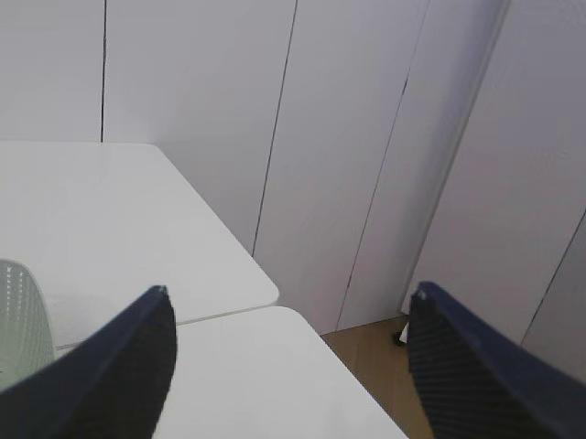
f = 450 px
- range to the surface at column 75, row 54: 33.7 in.
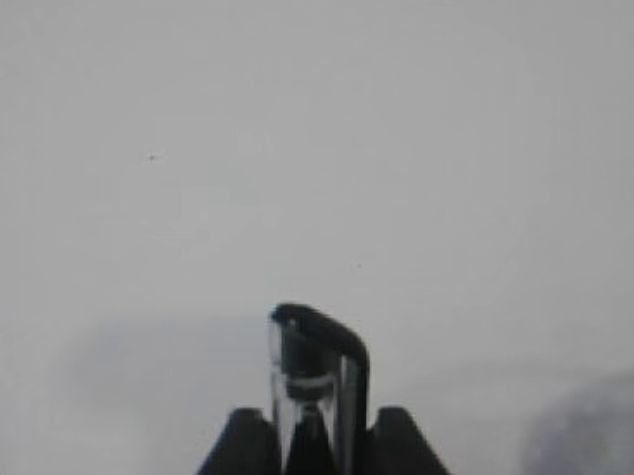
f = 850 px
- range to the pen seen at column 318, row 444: 4.2 in.
